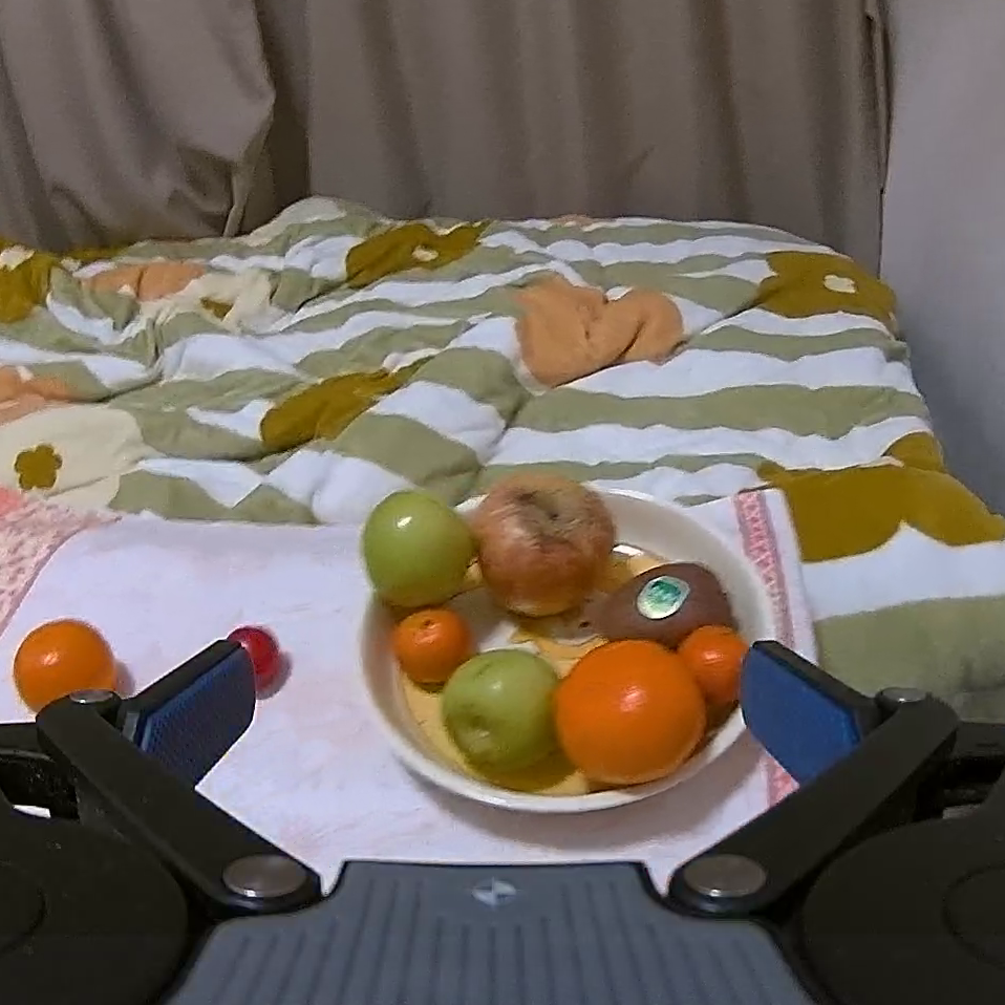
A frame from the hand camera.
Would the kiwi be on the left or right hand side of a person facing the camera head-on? left
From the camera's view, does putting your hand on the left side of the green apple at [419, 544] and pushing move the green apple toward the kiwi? yes
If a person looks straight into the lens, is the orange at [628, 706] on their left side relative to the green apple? yes
